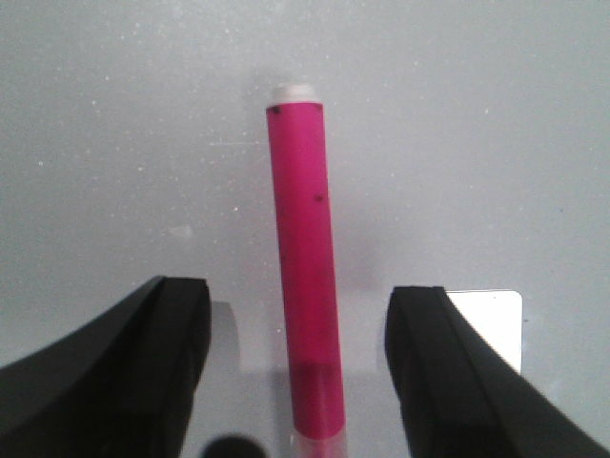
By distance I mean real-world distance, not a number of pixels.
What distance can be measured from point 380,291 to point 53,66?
116 millimetres

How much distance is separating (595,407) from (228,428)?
0.117 m

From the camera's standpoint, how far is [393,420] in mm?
148

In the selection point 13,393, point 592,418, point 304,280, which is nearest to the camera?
point 13,393

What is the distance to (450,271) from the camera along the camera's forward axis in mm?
145

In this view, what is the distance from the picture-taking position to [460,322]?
10.1 centimetres

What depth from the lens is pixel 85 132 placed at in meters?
0.136

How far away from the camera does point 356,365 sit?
0.146m

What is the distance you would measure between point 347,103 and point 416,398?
0.276 feet

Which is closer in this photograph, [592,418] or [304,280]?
[304,280]

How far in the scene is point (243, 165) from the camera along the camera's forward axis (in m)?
0.139

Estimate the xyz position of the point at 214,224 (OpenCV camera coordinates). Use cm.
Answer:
(-2.7, 0.5, 14.0)

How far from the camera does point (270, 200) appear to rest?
0.461 ft

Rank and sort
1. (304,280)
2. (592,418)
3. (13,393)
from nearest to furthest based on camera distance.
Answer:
(13,393), (304,280), (592,418)

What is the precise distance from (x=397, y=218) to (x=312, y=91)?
46mm

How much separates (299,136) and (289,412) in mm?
85

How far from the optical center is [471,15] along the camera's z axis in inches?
5.48

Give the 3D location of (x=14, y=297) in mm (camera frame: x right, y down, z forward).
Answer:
(-86, 26, 139)

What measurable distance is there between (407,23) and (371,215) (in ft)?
0.188

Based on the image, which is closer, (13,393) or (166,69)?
(13,393)

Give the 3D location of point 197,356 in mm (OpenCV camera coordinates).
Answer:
(-23, 32, 102)

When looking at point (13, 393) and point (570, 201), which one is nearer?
point (13, 393)

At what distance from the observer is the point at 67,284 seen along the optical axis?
139 mm
